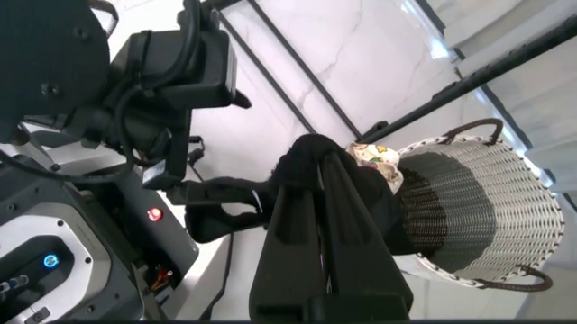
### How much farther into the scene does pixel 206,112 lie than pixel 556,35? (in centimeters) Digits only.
52.7

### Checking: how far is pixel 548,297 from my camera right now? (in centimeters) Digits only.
111.7

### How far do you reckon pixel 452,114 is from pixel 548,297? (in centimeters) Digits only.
80.0

